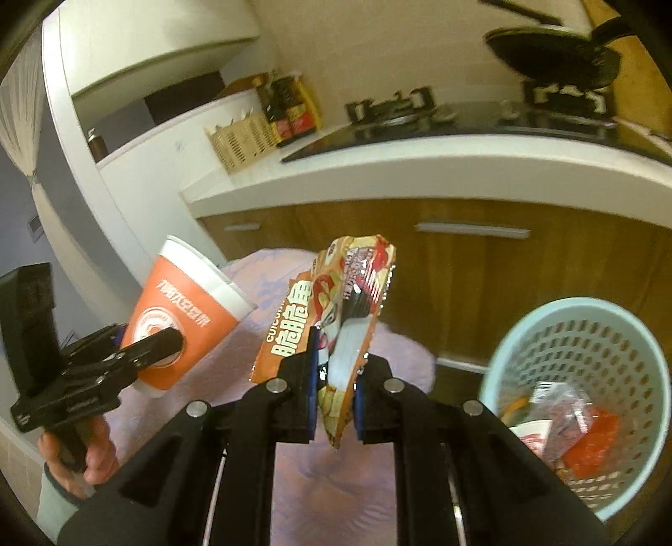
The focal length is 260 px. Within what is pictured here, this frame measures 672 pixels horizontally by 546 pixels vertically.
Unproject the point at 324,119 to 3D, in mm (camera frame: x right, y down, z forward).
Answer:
(-40, -604, 881)

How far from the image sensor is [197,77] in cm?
80.6

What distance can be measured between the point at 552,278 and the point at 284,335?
0.338m

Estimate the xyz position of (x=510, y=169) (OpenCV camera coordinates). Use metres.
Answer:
(0.176, -0.105, 0.199)

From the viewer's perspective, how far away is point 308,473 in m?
0.152

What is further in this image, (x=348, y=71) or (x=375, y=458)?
(x=348, y=71)

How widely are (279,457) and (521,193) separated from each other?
1.103 feet

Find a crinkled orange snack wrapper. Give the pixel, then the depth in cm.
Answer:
(336,311), 9.9 cm

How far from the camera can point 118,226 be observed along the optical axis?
478 mm

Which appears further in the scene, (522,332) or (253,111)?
(253,111)

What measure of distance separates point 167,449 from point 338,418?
5.8 centimetres

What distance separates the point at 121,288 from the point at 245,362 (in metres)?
0.871

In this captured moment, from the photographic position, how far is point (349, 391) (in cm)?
8.3

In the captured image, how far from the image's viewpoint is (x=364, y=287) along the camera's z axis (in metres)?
0.092

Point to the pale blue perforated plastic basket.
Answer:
(630,336)

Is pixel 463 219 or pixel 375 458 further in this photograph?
pixel 463 219

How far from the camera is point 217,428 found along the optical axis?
6.2cm

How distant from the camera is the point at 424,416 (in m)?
0.065

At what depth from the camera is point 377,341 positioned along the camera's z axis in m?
0.238
